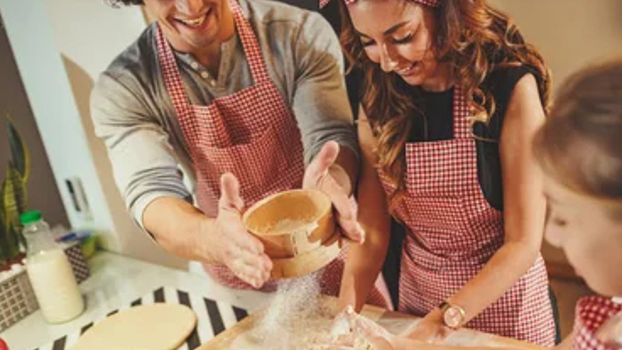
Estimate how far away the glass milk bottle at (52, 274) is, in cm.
192.0
